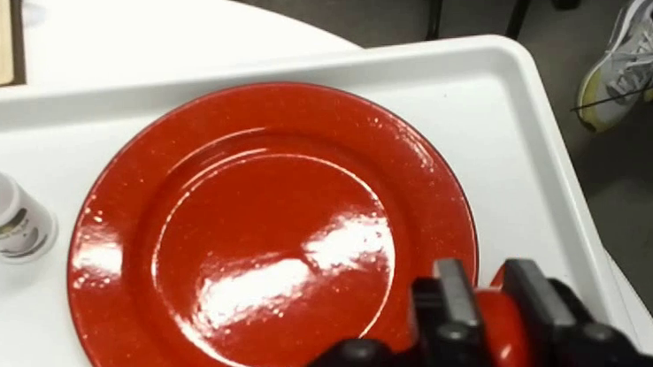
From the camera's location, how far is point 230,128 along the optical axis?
1.565 ft

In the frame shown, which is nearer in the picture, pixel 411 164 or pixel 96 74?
pixel 411 164

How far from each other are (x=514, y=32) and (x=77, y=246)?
3.209 ft

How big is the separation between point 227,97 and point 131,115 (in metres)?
0.075

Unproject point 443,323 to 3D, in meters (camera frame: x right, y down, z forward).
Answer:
(0.025, 0.029, 0.133)

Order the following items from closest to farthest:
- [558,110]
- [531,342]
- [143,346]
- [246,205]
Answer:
[531,342], [143,346], [246,205], [558,110]

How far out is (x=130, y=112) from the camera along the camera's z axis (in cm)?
49.5

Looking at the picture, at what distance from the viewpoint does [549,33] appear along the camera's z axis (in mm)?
1636

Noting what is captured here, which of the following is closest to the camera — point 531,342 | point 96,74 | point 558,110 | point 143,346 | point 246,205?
point 531,342

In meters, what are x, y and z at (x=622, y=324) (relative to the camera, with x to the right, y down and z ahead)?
(0.184, 0.087, 0.389)

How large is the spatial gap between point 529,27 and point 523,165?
50.47 inches

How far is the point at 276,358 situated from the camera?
1.301 ft

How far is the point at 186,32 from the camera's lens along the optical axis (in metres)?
0.565

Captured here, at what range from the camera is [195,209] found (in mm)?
456

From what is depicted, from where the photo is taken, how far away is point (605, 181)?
54.40 inches

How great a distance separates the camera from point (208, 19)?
57.2 centimetres

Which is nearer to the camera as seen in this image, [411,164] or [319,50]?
[411,164]

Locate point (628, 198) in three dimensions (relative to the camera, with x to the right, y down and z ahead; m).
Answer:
(0.644, 0.032, 1.353)

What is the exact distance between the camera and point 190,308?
41.6 cm

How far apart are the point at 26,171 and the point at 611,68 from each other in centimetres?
115.1

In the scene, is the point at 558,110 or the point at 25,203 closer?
the point at 25,203

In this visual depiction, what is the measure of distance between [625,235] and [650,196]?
0.392ft

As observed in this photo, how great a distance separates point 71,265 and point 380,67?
0.859 feet
